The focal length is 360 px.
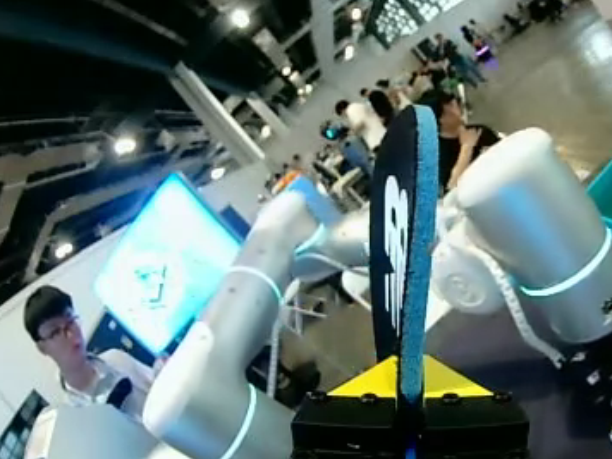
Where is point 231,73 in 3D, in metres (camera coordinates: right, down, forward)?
(-1.835, -3.371, 7.441)

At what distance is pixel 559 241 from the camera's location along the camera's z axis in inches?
8.61

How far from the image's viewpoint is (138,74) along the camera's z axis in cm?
569.0

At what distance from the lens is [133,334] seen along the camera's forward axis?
88.20 inches

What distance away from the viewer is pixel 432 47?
6.561 meters

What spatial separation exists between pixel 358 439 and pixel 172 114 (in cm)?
796.0

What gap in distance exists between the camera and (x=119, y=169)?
21.778 ft

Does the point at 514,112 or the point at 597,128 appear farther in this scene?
the point at 514,112

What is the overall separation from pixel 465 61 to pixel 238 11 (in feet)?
15.149

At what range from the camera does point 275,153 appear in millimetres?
7641

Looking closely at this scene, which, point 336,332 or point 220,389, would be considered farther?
point 336,332

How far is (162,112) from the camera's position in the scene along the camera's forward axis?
6.845 m

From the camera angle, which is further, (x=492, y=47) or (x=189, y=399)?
(x=492, y=47)

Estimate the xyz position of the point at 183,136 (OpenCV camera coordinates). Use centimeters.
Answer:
(-273.6, -191.3, 733.8)

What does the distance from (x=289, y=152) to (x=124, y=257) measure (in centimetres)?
584.7

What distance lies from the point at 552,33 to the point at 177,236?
24.371 ft

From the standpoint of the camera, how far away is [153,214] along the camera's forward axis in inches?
78.25

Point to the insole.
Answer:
(404, 265)
